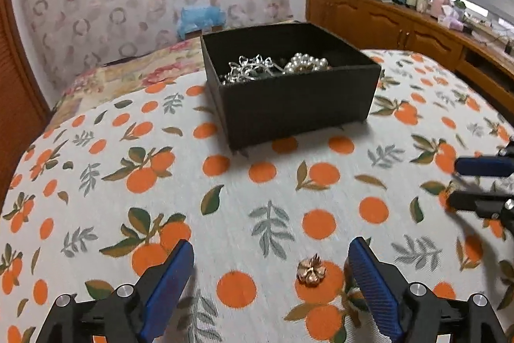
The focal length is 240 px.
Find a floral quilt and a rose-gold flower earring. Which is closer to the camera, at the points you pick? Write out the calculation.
Floral quilt: at (147, 77), depth ≈ 89.7 cm
Rose-gold flower earring: at (312, 270), depth ≈ 11.9 cm
Depths: 11.9 < 89.7
Closer: rose-gold flower earring
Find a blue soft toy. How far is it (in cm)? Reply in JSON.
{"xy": [202, 18], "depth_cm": 152.3}
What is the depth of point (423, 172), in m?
0.166
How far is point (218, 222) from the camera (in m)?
0.142
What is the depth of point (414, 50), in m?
1.073
